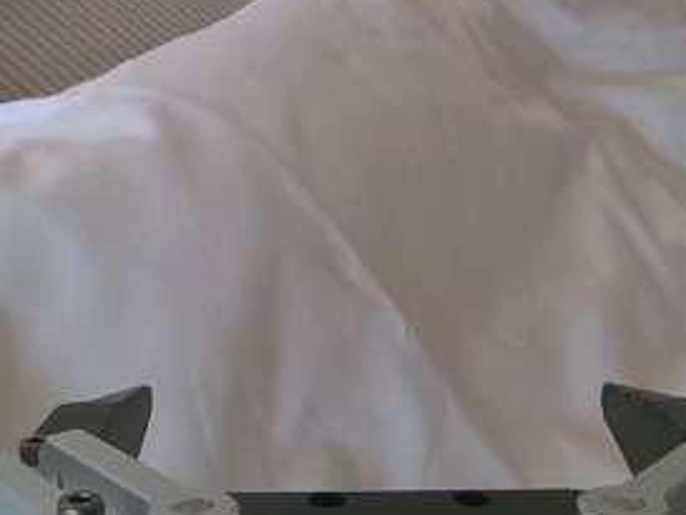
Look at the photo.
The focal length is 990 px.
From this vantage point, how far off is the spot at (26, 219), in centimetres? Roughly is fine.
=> The camera is 26 cm from the spot at (26, 219).
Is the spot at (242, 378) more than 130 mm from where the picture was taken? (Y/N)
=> Y
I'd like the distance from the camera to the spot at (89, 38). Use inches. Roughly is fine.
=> The spot at (89, 38) sits about 26 in away.
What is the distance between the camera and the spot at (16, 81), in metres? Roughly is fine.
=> Maybe 0.60 m.
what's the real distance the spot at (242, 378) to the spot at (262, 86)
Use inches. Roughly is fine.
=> That's roughly 5 in.
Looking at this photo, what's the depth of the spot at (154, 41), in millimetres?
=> Maybe 701 mm.
